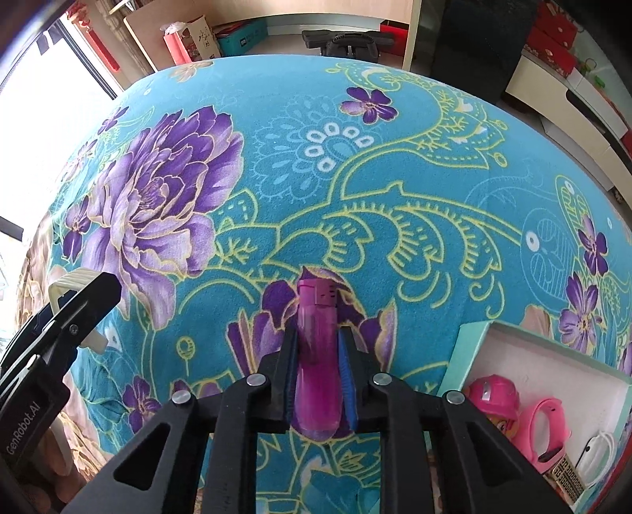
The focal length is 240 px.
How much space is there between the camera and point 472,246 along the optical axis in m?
0.125

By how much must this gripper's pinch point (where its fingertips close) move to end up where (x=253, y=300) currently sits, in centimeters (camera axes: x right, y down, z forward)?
(-3.6, -2.0, 0.4)

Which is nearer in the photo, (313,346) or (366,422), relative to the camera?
(366,422)

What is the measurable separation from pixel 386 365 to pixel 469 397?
4.9cm

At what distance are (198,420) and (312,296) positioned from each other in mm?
79

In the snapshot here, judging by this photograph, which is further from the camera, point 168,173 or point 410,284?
point 168,173

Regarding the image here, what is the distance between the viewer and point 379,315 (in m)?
0.126

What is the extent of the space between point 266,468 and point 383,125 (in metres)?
0.239

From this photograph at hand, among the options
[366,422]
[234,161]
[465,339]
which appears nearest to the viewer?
[366,422]

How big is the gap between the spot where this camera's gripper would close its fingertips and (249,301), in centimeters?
4.3

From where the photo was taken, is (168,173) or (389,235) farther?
(168,173)

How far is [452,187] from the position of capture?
0.435 ft

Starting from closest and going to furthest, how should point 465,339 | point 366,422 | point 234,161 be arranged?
1. point 366,422
2. point 465,339
3. point 234,161

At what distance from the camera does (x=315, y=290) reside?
0.123 metres

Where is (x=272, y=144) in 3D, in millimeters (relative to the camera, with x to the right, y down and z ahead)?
(-31, -92, 155)

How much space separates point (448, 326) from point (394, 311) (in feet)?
0.110

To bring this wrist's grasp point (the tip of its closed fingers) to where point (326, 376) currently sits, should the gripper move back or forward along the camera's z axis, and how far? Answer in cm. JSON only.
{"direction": "back", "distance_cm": 1.8}

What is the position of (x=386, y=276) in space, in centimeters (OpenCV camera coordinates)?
(4.0, 0.2, 12.9)

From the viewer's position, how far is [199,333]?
13.0 cm

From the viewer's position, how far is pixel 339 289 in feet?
0.431

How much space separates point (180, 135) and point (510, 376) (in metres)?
0.319

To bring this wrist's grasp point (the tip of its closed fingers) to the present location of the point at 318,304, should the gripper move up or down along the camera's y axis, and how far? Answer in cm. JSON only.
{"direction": "up", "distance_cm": 2.0}

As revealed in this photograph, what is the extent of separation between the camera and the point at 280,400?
0.233 ft

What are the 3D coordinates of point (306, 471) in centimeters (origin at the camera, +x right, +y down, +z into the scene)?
(-0.5, 11.5, 10.6)

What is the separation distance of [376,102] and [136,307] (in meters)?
0.237

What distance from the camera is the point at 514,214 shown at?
0.124 metres

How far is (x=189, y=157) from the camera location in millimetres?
164
